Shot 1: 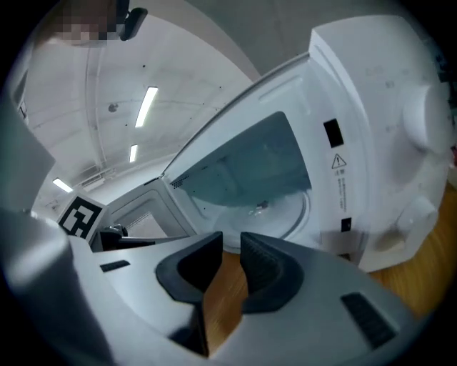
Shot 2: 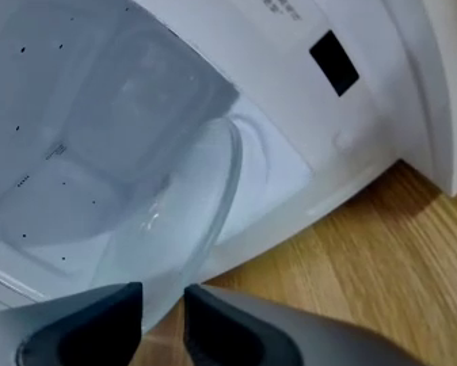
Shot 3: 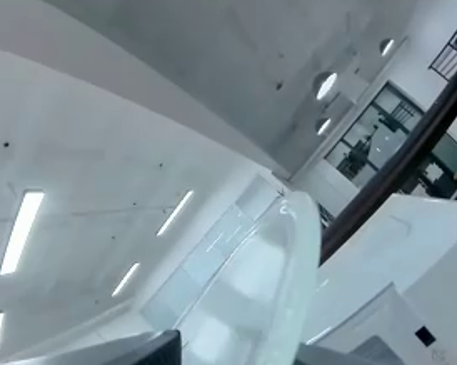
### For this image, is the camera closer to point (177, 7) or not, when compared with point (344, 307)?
no

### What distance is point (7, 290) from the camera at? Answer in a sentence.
Looking through the camera, point (7, 290) is about 2549 millimeters away.

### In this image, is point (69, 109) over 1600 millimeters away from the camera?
yes

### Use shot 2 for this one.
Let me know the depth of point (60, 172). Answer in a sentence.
The camera is separated from point (60, 172) by 266 millimeters.

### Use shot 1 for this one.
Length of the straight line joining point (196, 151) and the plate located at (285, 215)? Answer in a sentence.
Going straight from point (196, 151) to the plate located at (285, 215) covers 215 millimeters.

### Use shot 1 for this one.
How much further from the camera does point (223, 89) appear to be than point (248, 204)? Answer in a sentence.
The depth gap between point (248, 204) and the farther point (223, 89) is 2371 millimeters.

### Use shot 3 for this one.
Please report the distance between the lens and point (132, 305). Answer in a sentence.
The camera is separated from point (132, 305) by 5354 millimeters.

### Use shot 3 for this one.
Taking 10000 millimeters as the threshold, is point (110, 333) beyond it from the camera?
no

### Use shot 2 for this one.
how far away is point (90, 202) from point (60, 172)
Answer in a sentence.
The distance separating point (60, 172) and point (90, 202) is roughly 75 millimeters.

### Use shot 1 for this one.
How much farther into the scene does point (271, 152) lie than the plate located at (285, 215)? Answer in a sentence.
Point (271, 152) sits deeper in the scene than the plate located at (285, 215), by 108 millimeters.

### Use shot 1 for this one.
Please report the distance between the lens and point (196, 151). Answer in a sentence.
The distance between the lens and point (196, 151) is 146 millimeters.

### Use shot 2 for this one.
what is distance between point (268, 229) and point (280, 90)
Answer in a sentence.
The actual distance between point (268, 229) and point (280, 90) is close to 77 millimeters.

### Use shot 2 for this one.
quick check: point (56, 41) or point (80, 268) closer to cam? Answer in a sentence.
Of point (56, 41) and point (80, 268), the camera is closer to point (56, 41).

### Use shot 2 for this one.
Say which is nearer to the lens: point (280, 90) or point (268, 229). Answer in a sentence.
Of point (280, 90) and point (268, 229), the camera is closer to point (280, 90).

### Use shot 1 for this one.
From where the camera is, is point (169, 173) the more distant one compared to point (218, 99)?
no

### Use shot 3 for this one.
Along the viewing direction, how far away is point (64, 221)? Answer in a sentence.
Point (64, 221) is at a depth of 2748 millimeters.

